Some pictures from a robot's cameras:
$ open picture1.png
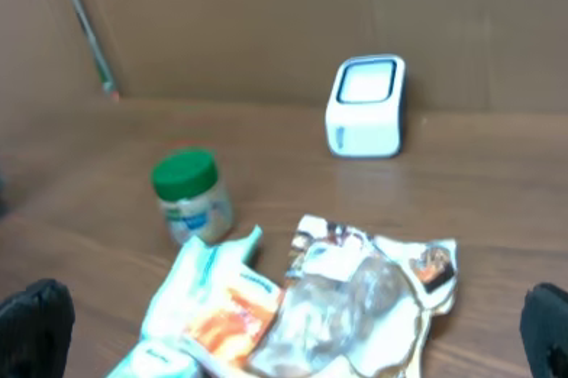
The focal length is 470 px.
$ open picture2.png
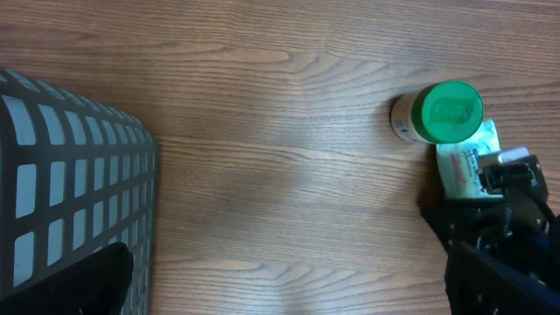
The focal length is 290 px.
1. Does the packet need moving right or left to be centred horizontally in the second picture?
left
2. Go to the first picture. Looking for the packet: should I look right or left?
left
